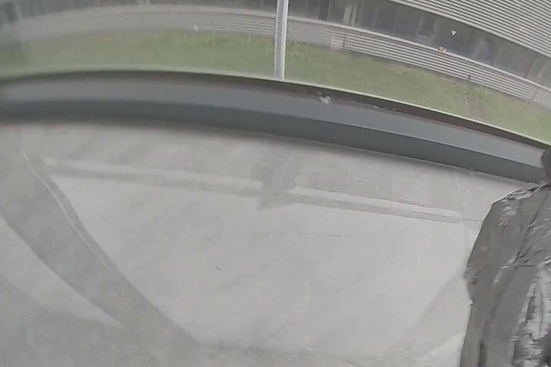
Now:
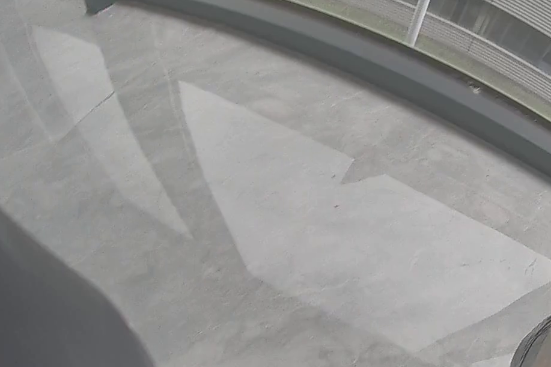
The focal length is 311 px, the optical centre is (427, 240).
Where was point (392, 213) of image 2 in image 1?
[274, 253]
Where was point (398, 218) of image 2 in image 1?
[281, 256]
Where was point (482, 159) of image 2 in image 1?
[353, 167]
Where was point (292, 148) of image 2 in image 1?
[165, 222]
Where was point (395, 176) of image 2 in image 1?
[269, 215]
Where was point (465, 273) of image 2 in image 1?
[361, 286]
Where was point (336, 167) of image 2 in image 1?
[211, 227]
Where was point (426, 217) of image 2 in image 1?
[309, 245]
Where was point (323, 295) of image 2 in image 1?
[233, 355]
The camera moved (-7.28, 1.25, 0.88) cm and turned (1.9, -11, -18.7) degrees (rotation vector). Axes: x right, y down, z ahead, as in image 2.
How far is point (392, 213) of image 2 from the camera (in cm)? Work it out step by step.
Match in image 1: (274, 253)
Lens distortion: too large to triangulate
Estimated depth ≈ 39.0 cm
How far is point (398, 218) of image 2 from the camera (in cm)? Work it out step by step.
Match in image 1: (281, 256)
Lens distortion: too large to triangulate
Estimated depth ≈ 38.9 cm
